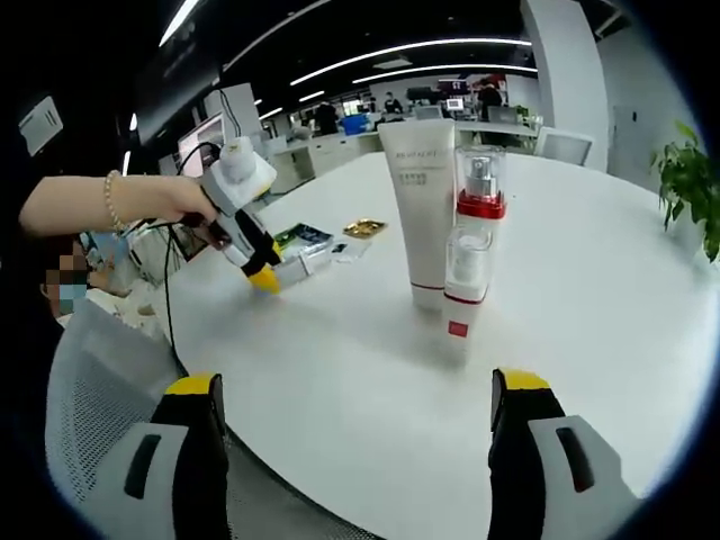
Guess how far the red-collared pump bottle at [471, 252] is from the lens. Report lengths in inches. Answer in a sentence.
Answer: The distance between the camera and the red-collared pump bottle at [471, 252] comes out to 4.8 inches.
Depth estimate for the white tube at [423, 201], please. Report lengths in inches. Answer in a sentence.
Answer: The distance between the lens and the white tube at [423, 201] is 7.1 inches.
Distance, the point at [322, 159] to the white tube at [423, 201] in inches? Answer in a sentence.
Answer: The distance of the point at [322, 159] from the white tube at [423, 201] is about 117.6 inches.
Which has the larger depth value, the point at [354, 142] or the point at [437, 271]? Answer in a sentence.
Answer: Comparing how far the point at [354, 142] and the point at [437, 271] are from the camera, the farther is the point at [354, 142].
What's the camera depth reading for the point at [278, 313] in inches? Answer in a sentence.
Answer: The depth of the point at [278, 313] is 11.8 inches.
depth check: the point at [439, 264] vs the point at [322, 159], which is farther
Answer in a sentence.
Answer: Comparing how far the point at [439, 264] and the point at [322, 159] are from the camera, the farther is the point at [322, 159].
What distance is the point at [187, 167] from the camera at in inches? Answer in a sentence.
Answer: The range from the camera to the point at [187, 167] is 28.1 inches.
Estimate the distance from the camera to the point at [154, 295]. Report lengths in inches. Answer in a sentence.
Answer: Looking through the camera, the point at [154, 295] is about 17.4 inches away.
